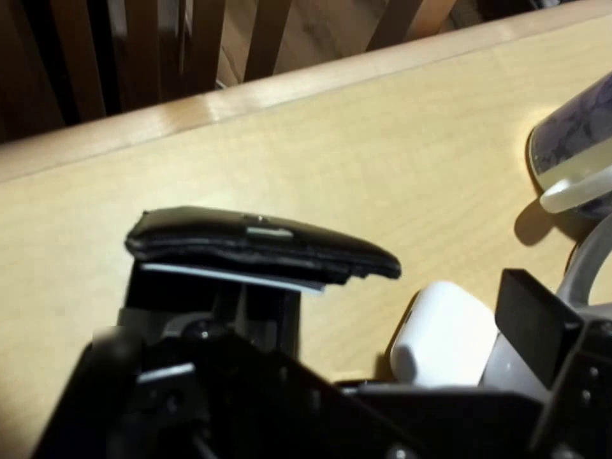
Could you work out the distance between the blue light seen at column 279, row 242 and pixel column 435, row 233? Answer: There isn't a blue light in this view.
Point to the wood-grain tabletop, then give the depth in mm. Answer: column 412, row 159, 290 millimetres
